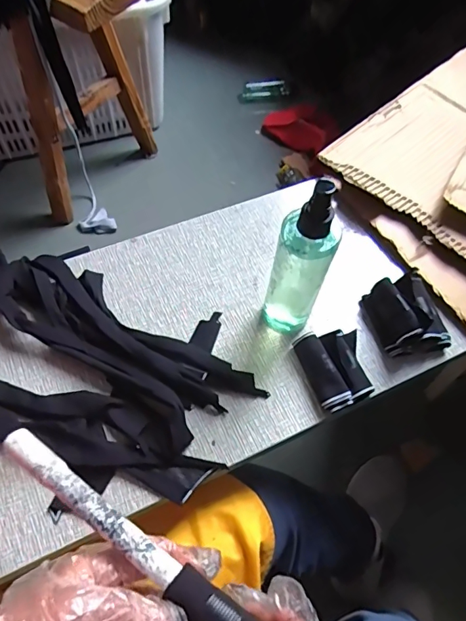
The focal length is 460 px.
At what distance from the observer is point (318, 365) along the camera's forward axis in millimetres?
443

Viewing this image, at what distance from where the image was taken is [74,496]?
0.905ft

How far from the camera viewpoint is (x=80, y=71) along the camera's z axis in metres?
1.150

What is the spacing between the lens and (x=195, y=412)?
0.431m

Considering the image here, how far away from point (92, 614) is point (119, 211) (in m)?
1.164

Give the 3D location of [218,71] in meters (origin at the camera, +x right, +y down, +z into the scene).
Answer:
(-0.046, -0.748, 1.423)

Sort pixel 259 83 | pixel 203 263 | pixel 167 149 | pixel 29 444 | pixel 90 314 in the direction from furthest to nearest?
pixel 259 83
pixel 167 149
pixel 203 263
pixel 90 314
pixel 29 444

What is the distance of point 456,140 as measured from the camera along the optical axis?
0.622m

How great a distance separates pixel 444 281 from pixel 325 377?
19.5 cm

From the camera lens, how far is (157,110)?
50.82 inches

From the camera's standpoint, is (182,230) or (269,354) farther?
(182,230)

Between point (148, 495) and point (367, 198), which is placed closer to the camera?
point (148, 495)

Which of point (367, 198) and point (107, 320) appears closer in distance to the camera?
point (107, 320)

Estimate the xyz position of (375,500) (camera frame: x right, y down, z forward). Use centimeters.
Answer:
(24.6, 32.7, 78.4)

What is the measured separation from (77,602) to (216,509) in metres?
0.220

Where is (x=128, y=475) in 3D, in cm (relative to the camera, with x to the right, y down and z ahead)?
(-9.1, 14.4, 39.8)

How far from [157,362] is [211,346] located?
59 mm

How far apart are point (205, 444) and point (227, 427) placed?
1.01 inches

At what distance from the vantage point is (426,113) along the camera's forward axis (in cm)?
65.7

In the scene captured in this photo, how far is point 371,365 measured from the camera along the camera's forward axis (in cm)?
46.3

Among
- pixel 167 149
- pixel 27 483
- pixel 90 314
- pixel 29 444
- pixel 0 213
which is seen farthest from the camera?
pixel 167 149

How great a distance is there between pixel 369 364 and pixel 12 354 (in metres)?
0.357

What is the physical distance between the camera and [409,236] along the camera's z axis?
54.0 centimetres
